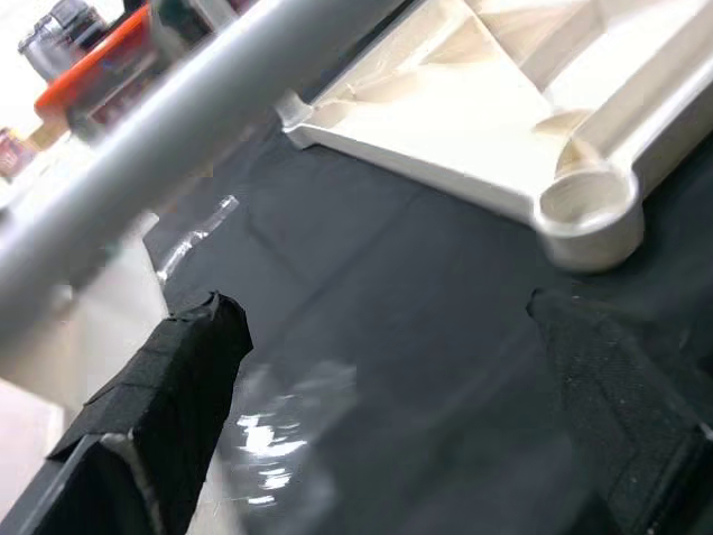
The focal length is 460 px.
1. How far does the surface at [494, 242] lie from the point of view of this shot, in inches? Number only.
13
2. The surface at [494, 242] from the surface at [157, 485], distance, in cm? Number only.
30
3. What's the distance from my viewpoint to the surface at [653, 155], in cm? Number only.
26
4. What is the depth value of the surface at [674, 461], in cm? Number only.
6
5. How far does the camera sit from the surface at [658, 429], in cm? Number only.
6
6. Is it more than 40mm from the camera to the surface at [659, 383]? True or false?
true
